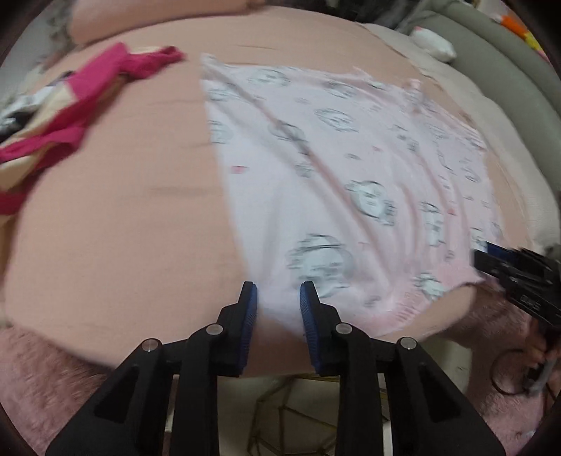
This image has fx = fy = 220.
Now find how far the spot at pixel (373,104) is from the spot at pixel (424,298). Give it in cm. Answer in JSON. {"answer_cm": 23.1}
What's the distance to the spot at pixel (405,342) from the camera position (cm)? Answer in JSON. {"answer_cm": 6.4}
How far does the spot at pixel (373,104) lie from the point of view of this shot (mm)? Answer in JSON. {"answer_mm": 221}
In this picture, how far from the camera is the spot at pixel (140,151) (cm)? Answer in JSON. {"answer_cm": 15.9}
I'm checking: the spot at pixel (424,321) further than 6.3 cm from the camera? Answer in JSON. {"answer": true}
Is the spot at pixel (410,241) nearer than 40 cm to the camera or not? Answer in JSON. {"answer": true}
